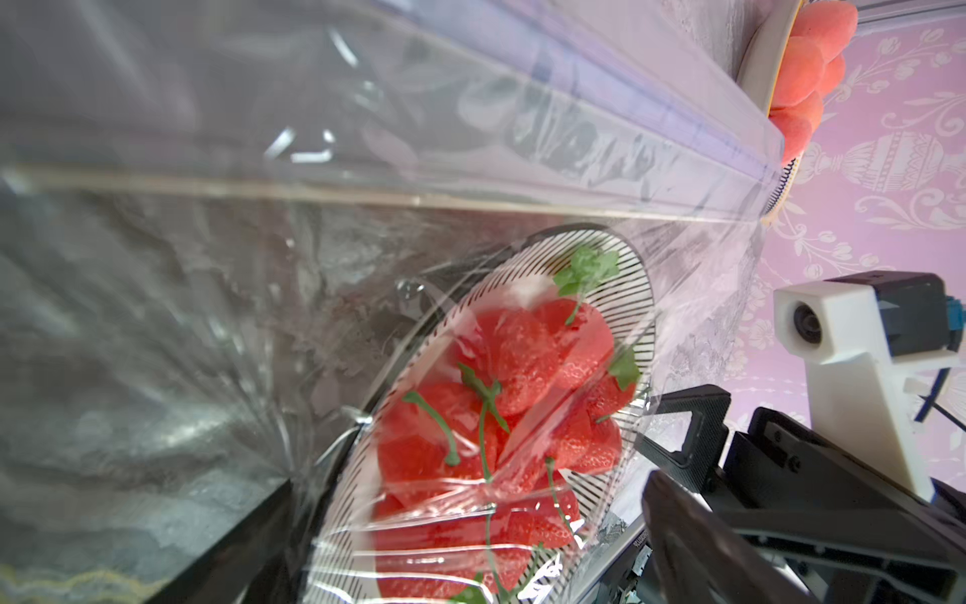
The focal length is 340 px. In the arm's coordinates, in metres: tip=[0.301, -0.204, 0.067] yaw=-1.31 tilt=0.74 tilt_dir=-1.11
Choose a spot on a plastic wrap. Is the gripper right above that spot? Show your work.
Plastic wrap: pixel (283, 177)
Where the gripper would land: (436, 446)
Error right in the picture ~ -0.024 m
Error up in the picture ~ 0.078 m
Picture right, in the arm's axes = (cos(yaw), sin(yaw)) = (cos(-1.31), sin(-1.31)) = (0.258, -0.966)
Picture up, in the arm's axes = (-sin(yaw), cos(yaw)) = (0.966, 0.258)
Move = error right * picture right + error up * picture up = -0.024 * (0.258, -0.966) + 0.078 * (0.966, 0.258) = (0.069, 0.043) m
New position = tip + move = (0.301, -0.204) + (0.069, 0.043) = (0.370, -0.161) m
Length of the move = sqrt(0.069**2 + 0.043**2) = 0.081 m
Lined up (within 0.02 m)? 0.081 >= 0.02, so no
